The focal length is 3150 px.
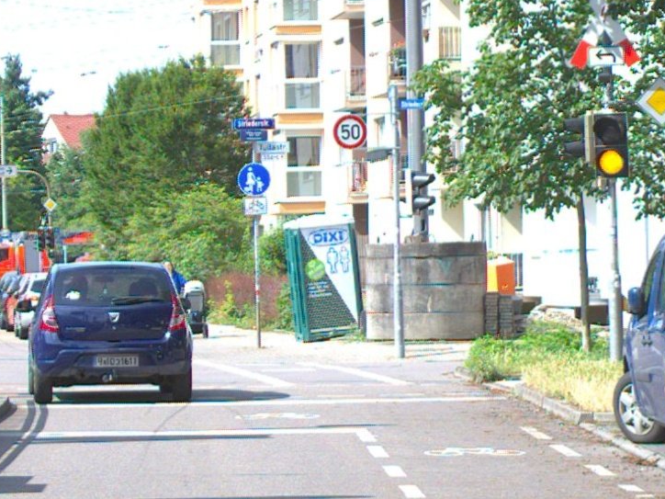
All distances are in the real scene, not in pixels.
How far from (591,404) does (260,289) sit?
1890 inches

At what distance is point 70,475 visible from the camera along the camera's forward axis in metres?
22.2

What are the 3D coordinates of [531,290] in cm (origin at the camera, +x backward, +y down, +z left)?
(-5904, 76, -372)

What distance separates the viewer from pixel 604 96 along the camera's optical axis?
40.7 meters

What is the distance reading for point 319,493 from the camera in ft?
67.8

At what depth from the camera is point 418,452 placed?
24880 millimetres

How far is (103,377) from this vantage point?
32.9m

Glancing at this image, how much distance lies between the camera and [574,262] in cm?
6485

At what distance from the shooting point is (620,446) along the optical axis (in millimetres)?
25670

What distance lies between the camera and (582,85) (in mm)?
40954

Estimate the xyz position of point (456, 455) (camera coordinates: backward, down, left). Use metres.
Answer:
(-24.62, 1.60, -0.96)

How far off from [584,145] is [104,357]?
958 cm

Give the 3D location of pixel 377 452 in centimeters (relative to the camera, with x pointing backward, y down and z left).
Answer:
(-2508, 161, -36)

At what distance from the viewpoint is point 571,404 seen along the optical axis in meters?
31.1
